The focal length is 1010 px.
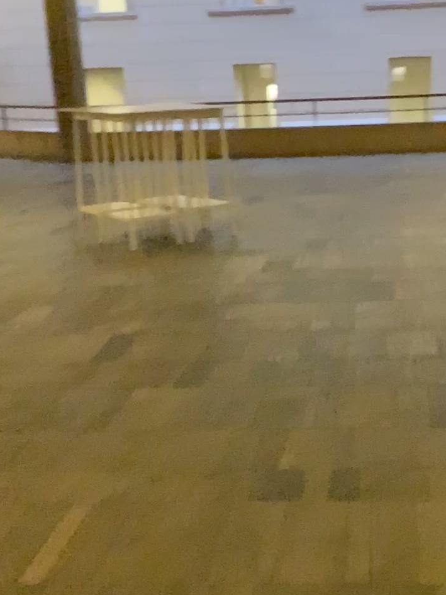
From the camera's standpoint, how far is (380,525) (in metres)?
3.42

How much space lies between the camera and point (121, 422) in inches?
180

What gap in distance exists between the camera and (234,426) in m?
4.45

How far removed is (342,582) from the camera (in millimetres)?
3053
